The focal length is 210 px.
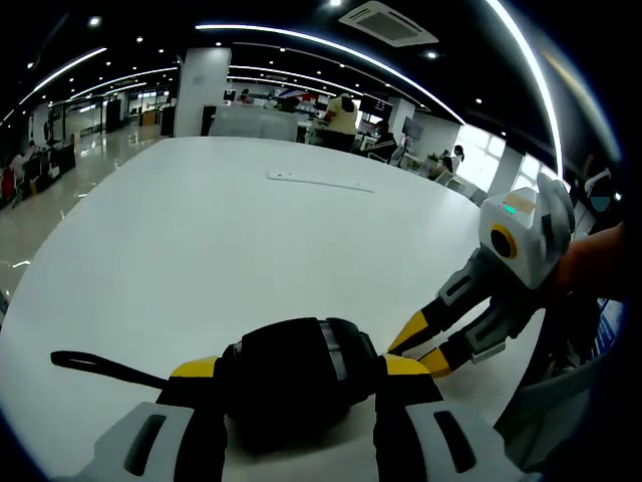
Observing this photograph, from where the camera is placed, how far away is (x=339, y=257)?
27.8 centimetres

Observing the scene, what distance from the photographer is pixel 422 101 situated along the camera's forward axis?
14.628 feet

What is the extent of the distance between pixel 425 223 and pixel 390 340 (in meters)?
0.395

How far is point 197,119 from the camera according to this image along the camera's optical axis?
3654 millimetres

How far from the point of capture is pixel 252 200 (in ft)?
1.149

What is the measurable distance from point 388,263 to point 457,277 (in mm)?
130

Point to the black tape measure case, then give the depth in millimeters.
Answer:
(286, 397), 73 millimeters

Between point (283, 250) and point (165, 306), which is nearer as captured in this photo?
point (165, 306)

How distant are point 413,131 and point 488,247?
6931 millimetres

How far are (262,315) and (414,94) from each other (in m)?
6.804

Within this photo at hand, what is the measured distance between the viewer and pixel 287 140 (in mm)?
1079

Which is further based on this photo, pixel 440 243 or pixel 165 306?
pixel 440 243

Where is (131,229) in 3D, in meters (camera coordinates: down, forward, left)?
(-0.034, 0.221, 0.251)

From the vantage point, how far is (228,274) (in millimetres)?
211

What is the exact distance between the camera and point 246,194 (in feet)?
1.197

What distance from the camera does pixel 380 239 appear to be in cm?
34.7

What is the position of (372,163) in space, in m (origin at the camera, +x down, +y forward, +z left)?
(-0.452, 0.965, -0.314)

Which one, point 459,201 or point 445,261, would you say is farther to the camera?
point 459,201
